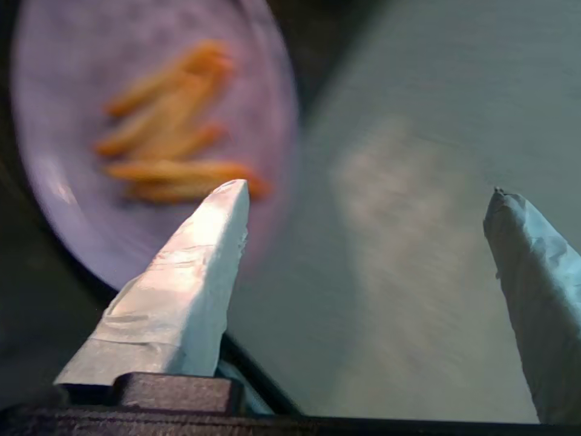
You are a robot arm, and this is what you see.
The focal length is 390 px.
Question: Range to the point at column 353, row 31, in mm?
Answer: 204 mm

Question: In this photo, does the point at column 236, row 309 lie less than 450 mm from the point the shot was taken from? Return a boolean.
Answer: True

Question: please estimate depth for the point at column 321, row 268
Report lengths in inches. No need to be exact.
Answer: 9 in

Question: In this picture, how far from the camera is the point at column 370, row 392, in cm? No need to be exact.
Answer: 24 cm

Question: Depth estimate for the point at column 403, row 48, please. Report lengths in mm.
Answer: 191 mm

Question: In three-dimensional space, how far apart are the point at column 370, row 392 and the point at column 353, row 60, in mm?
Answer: 199 mm

